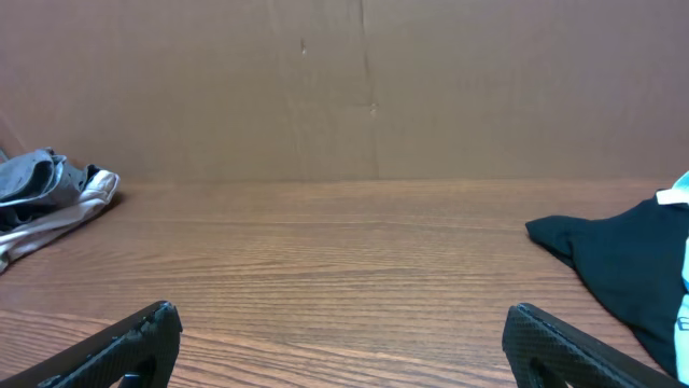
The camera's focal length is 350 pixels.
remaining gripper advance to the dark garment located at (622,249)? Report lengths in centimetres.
Around 22.8 centimetres.
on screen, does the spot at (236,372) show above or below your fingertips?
Below.
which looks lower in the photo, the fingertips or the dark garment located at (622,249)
The fingertips.
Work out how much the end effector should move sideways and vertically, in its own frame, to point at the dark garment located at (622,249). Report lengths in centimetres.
Right: 28.6 centimetres; down: 12.8 centimetres.
